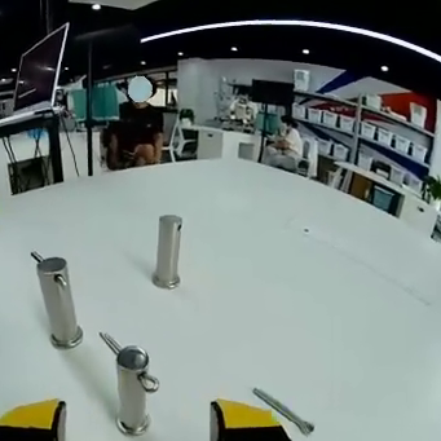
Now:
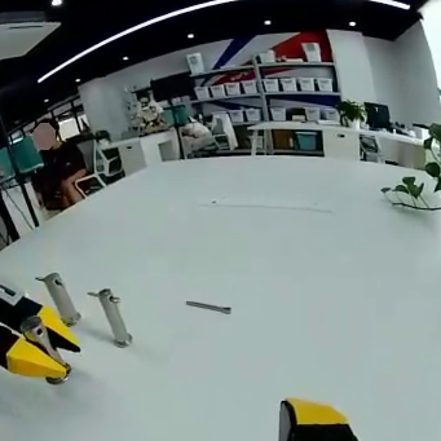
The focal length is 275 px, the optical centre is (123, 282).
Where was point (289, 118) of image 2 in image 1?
[373, 169]
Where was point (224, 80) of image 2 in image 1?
[323, 107]
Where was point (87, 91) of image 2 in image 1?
[185, 67]
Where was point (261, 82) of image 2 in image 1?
[359, 123]
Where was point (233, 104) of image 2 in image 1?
[324, 133]
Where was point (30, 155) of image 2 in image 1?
[107, 106]
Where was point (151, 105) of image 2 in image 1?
[248, 105]
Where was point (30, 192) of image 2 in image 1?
[95, 141]
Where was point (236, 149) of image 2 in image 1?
[313, 178]
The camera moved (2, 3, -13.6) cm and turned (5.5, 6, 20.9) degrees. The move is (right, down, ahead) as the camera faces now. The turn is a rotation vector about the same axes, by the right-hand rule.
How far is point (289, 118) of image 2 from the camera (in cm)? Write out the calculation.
Same point in image 1: (373, 169)
Lens distortion: too large to triangulate
Estimated depth: about 354.7 cm
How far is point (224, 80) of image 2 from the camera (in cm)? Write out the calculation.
Same point in image 1: (323, 107)
Lens distortion: too large to triangulate
Estimated depth: about 389.3 cm
